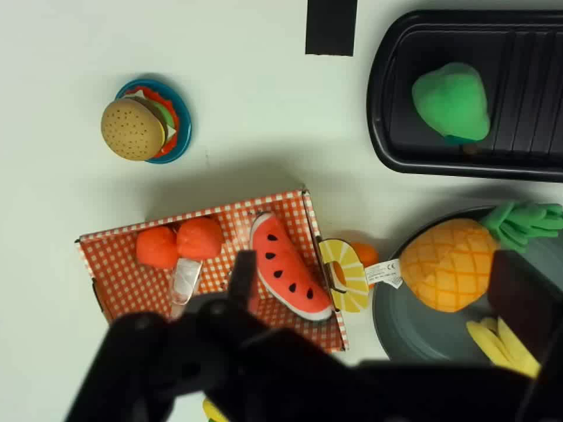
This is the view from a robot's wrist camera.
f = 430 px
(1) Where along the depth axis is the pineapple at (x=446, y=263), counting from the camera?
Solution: 40.7 centimeters
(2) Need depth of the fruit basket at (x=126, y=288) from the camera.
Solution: 51.8 centimeters
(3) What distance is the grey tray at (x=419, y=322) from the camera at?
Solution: 51.7 centimeters
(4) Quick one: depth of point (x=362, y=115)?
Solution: 46.0 centimeters
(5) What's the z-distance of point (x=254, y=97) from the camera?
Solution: 47.7 centimeters
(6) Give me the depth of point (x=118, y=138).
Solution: 44.0 centimeters
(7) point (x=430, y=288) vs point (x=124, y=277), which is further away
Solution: point (x=124, y=277)
